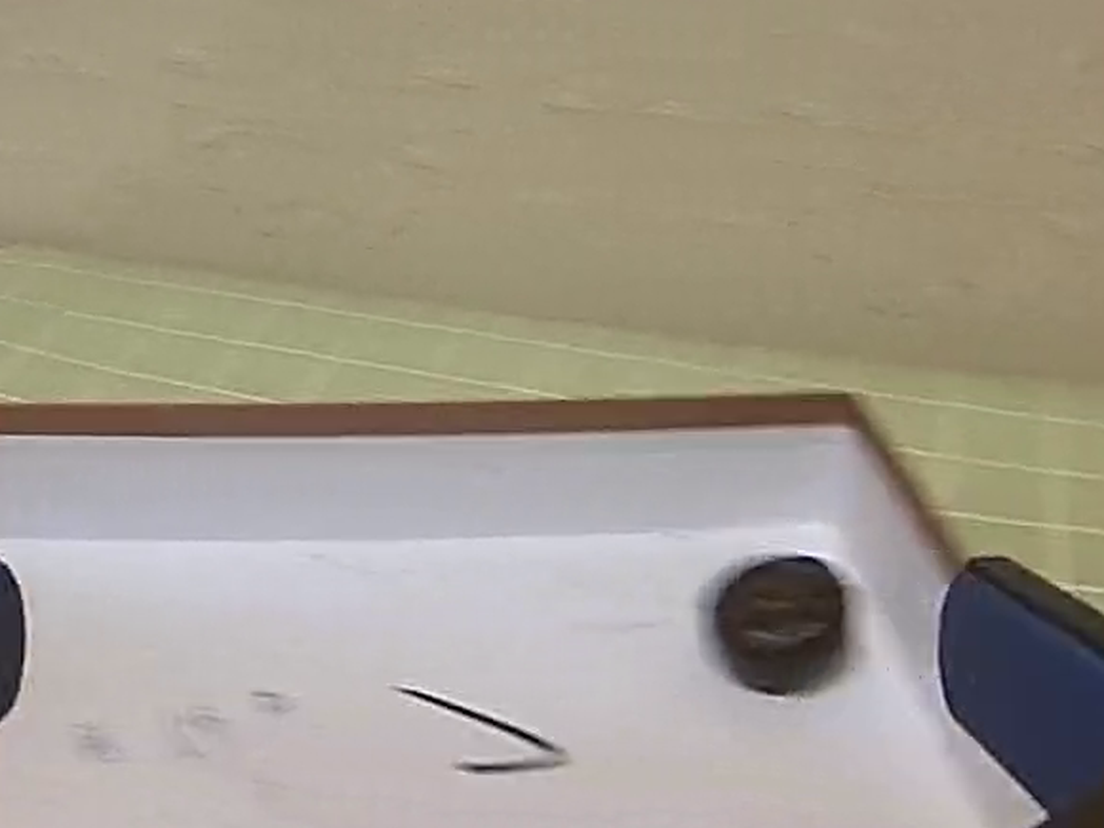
Find the shallow white-lined box @ (x=221, y=492) in the image. Is the dark round fruit @ (x=788, y=619) to the right or left of it?
Answer:
right
Based on the photo, is the dark round fruit @ (x=788, y=619) narrow enough to grip with fingers that open to 1.6 cm? Write 1 for yes and 0 for no.
Answer:
0
Does the dark round fruit @ (x=788, y=619) need to move down or up in the image so that it reaches the shallow white-lined box @ (x=221, y=492)?
Answer:
up
